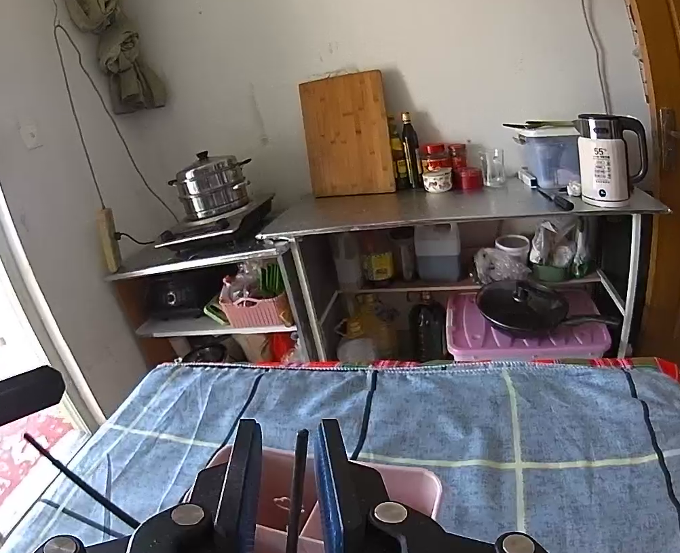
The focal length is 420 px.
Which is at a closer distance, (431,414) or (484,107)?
(431,414)

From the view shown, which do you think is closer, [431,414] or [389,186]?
[431,414]

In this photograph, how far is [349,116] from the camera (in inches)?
55.10

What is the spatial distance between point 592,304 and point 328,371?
1116 mm

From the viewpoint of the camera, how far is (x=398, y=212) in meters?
1.184

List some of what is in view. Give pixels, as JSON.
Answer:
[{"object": "black chopstick", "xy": [298, 498]}]

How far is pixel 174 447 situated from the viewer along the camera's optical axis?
1.486 ft

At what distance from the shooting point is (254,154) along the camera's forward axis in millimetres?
1580

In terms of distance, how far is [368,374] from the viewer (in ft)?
1.735

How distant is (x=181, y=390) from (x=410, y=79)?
49.80 inches

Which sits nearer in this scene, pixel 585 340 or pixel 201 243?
pixel 585 340

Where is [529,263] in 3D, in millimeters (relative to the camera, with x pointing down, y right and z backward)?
(-60, 672, -1379)

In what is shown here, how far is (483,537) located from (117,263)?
1.456 m

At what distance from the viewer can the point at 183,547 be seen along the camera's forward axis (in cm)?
6.0

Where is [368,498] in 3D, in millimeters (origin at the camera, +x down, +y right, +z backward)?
(48, 7, -82)

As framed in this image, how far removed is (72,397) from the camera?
1.247 metres

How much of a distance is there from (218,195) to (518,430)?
1.183 meters

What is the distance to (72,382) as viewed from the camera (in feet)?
4.076
